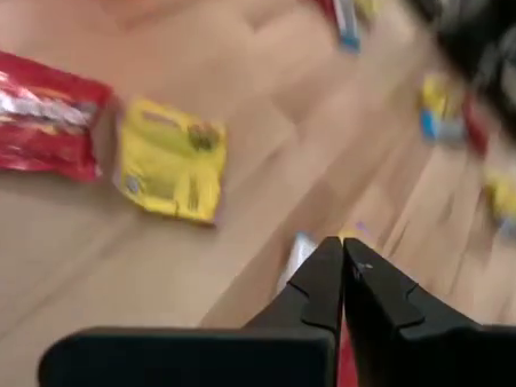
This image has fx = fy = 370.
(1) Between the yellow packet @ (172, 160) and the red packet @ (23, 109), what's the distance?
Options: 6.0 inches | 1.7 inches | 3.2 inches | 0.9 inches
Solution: 3.2 inches
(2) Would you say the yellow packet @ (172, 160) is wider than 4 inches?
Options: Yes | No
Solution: No
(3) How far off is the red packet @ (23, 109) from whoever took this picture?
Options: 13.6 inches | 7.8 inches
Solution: 7.8 inches
